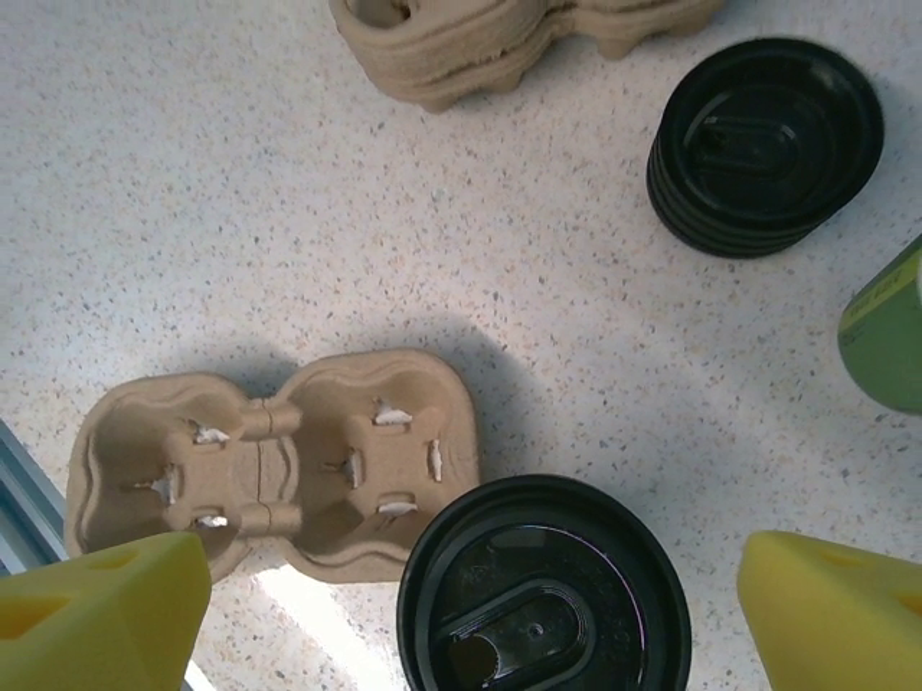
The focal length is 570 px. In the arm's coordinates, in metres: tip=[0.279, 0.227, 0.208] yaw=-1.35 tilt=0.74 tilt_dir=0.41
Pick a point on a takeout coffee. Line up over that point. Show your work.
Takeout coffee: pixel (545, 592)
Where the gripper would land: (514, 534)
Offset right in the picture ~ 0.009 m
Offset up in the picture ~ -0.016 m
Picture right, in the arm's axes = (cos(yaw), sin(yaw)) = (cos(-1.35), sin(-1.35)) = (0.219, -0.976)
Picture up, in the arm's axes = (-sin(yaw), cos(yaw)) = (0.976, 0.219)
Move = offset right * picture right + offset up * picture up = 0.009 * (0.219, -0.976) + (-0.016) * (0.976, 0.219) = (-0.014, -0.012) m
Target = tip + move = (0.279, 0.227) + (-0.014, -0.012) = (0.265, 0.215) m
Distance to move = sqrt((-0.014)**2 + (-0.012)**2) = 0.018 m
Lined up already (within 0.02 m)? 0.018 < 0.02, so yes
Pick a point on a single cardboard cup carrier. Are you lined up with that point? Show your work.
Single cardboard cup carrier: pixel (274, 461)
Where the gripper would land: (514, 534)
Offset right in the picture ~ -0.121 m
Offset up in the picture ~ 0.028 m
Picture right, in the arm's axes = (cos(yaw), sin(yaw)) = (cos(-1.35), sin(-1.35)) = (0.219, -0.976)
Picture up, in the arm's axes = (-sin(yaw), cos(yaw)) = (0.976, 0.219)
Move = offset right * picture right + offset up * picture up = -0.121 * (0.219, -0.976) + 0.028 * (0.976, 0.219) = (0.001, 0.124) m
Target = tip + move = (0.279, 0.227) + (0.001, 0.124) = (0.280, 0.351) m
Distance to move = sqrt(0.001**2 + 0.124**2) = 0.124 m
Lined up (within 0.02 m)? 0.124 >= 0.02, so no
